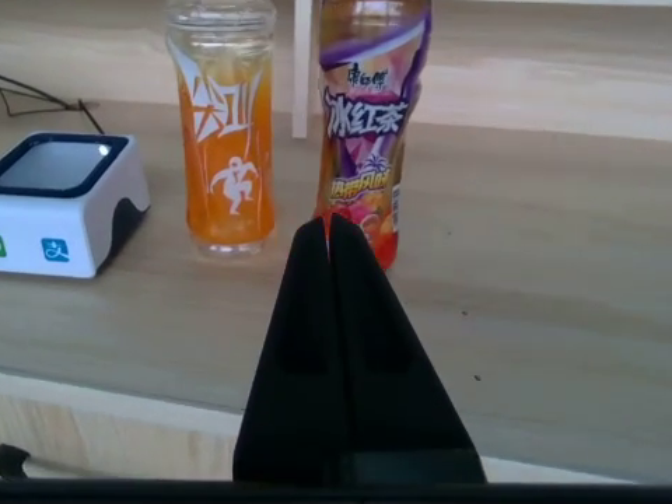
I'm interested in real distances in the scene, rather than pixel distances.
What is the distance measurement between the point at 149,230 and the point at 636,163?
1.707 feet

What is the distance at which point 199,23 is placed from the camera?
251 millimetres

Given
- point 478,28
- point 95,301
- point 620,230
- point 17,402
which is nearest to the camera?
point 17,402

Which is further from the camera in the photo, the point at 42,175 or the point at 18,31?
the point at 18,31

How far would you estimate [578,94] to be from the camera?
0.577 meters

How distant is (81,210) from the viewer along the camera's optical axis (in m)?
0.285

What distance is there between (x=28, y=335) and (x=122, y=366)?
0.071 meters

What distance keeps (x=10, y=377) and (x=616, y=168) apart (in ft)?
1.907

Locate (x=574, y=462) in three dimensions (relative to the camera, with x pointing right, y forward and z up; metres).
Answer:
(0.118, 0.241, -0.105)

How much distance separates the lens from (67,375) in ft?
0.828

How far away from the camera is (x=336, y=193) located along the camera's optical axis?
285 mm

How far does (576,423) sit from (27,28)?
802 millimetres

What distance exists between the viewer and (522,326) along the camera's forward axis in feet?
1.030

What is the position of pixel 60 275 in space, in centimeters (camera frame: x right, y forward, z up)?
(-18.8, 29.9, -1.6)

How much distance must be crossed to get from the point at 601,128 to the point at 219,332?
1.775 feet

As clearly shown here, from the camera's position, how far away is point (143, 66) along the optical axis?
64.2 centimetres

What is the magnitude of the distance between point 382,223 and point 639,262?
0.753 feet

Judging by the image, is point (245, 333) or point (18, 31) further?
point (18, 31)

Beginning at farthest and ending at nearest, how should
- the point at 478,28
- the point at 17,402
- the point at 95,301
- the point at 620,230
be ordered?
1. the point at 478,28
2. the point at 620,230
3. the point at 95,301
4. the point at 17,402

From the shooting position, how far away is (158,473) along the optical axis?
27.0cm

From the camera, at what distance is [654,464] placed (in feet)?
0.805

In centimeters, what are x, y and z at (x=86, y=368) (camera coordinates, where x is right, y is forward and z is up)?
(-14.6, 25.8, -6.9)

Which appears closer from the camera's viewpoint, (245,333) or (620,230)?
(245,333)
